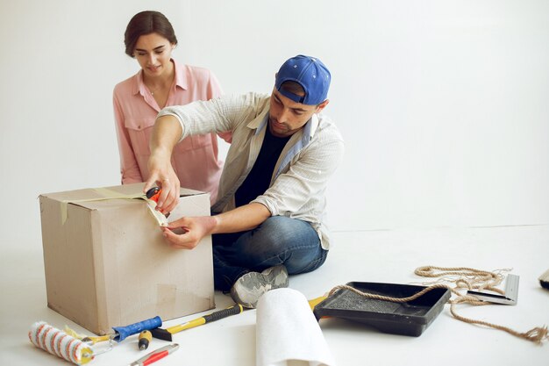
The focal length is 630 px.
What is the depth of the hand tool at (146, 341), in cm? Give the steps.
Opposite edges: (145, 330), (145, 349)
Real size across the view: about 5.2 cm
Size in pixels = 349 - 330 = 19 px
Depth = focal length * real size / size in pixels = 630 * 5.2 / 19 = 172.4 cm
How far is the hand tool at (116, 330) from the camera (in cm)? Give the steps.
Opposite edges: (87, 342), (161, 319)
Real size across the view: about 21.2 cm
Size in pixels = sqrt((161 - 87)^2 + (342 - 319)^2) = 77 px
Depth = focal length * real size / size in pixels = 630 * 21.2 / 77 = 173.5 cm
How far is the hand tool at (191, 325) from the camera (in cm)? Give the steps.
Opposite edges: (153, 337), (245, 309)
Real size across the view: about 28.0 cm
Size in pixels = sqrt((245 - 153)^2 + (337 - 309)^2) = 96 px
Depth = focal length * real size / size in pixels = 630 * 28.0 / 96 = 183.8 cm
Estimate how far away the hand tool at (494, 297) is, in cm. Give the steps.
Opposite edges: (467, 291), (518, 296)
Real size across the view: about 16.7 cm
Size in pixels = sqrt((518 - 467)^2 + (296 - 291)^2) = 51 px
Depth = focal length * real size / size in pixels = 630 * 16.7 / 51 = 206.3 cm
